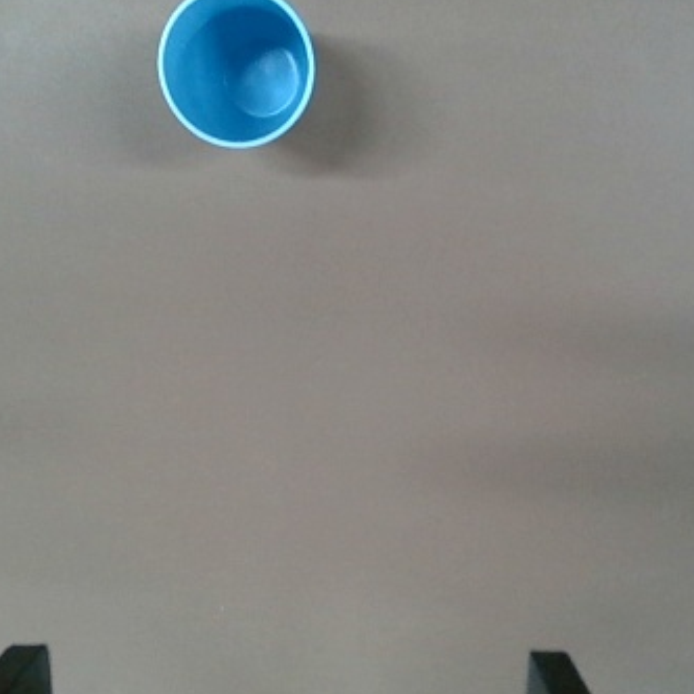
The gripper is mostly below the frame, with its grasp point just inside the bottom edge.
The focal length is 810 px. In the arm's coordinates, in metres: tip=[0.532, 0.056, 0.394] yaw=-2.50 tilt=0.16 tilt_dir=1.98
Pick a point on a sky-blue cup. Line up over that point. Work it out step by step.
Sky-blue cup: at (235, 47)
Where the gripper would land: (350, 305)
Offset right in the image ≈ -0.068 m
Offset up in the image ≈ 0.162 m
Image right, in the arm's axes = (cos(yaw), sin(yaw)) = (cos(-2.50), sin(-2.50)) = (-0.801, -0.598)
Image up, in the arm's axes = (-sin(yaw), cos(yaw)) = (0.598, -0.801)
Move = offset right × image right + offset up × image up = -0.068 × (-0.801, -0.598) + 0.162 × (0.598, -0.801) = (0.151, -0.089) m
New position = tip + move = (0.532, 0.056) + (0.151, -0.089) = (0.683, -0.033) m
Distance to move = √(0.151² + (-0.089)²) = 0.175 m
Lined up already (within 0.02 m)? 0.175 ≥ 0.02, so no
